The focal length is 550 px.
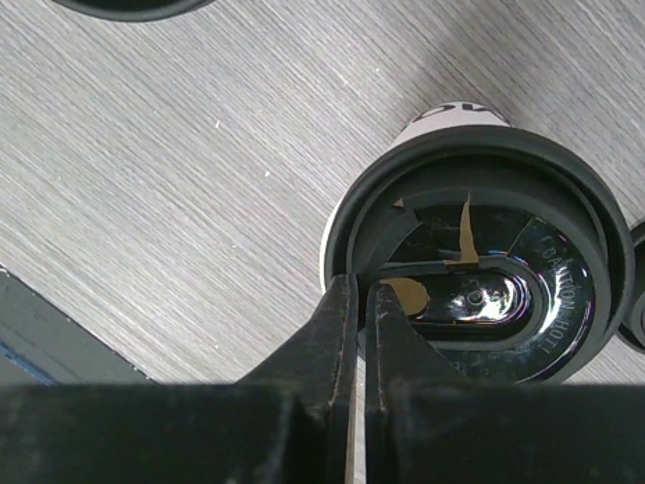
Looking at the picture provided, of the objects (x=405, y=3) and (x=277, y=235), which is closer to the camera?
(x=405, y=3)

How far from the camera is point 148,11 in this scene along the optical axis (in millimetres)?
145

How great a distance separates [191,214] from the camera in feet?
1.010

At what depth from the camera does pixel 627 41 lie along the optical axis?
218 millimetres

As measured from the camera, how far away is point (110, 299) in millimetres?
350

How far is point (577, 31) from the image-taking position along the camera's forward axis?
0.724 feet

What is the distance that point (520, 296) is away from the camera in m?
0.144

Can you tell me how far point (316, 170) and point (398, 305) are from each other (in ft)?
0.553

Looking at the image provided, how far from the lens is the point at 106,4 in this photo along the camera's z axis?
14.6cm

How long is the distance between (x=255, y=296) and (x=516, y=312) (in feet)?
0.665

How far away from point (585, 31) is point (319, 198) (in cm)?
14.8

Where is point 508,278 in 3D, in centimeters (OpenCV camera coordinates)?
(5.0, 1.0, 14.2)

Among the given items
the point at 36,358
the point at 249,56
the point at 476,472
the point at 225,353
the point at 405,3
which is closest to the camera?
the point at 476,472

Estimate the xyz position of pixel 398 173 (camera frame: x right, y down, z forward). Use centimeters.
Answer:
(2.1, -1.9, 14.5)

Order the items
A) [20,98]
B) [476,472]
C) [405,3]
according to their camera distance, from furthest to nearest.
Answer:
1. [20,98]
2. [405,3]
3. [476,472]

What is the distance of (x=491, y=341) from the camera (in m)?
0.148

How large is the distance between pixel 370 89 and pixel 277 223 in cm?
8.9

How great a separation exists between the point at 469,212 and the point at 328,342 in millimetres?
59

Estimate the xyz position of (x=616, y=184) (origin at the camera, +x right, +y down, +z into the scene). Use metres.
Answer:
(0.141, -0.028, 0.247)

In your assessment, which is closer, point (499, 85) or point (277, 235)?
point (499, 85)

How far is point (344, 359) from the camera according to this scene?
9.0 cm

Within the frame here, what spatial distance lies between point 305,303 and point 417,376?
0.241 meters

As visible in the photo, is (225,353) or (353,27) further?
(225,353)
